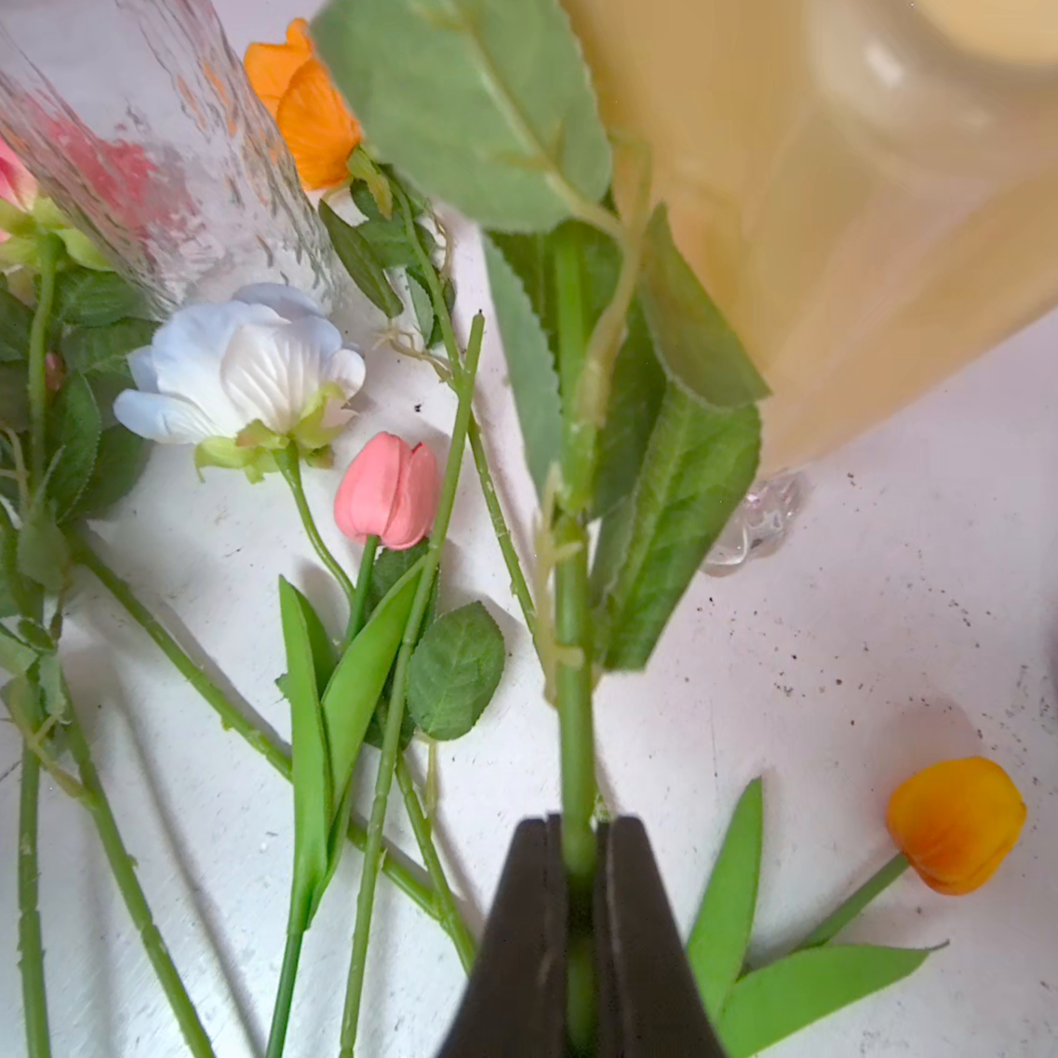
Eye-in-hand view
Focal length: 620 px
### Moving leftward in the image from the pink tulip at (390, 489), is the gripper heading toward or away from the orange tulip at (954, 819)?
Away from

### With y measured upward from the image's bottom edge, which of the orange tulip at (954, 819) or the pink tulip at (390, 489) comes first when sorting by y ascending?
The orange tulip

### Which side of the photo is the orange tulip at (954, 819) not on, right or left?
Left

